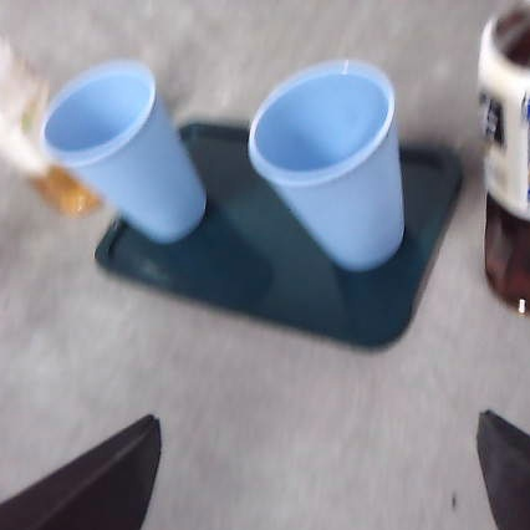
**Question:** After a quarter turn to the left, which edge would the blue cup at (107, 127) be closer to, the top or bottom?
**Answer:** Bottom

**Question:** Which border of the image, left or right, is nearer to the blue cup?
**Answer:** Left

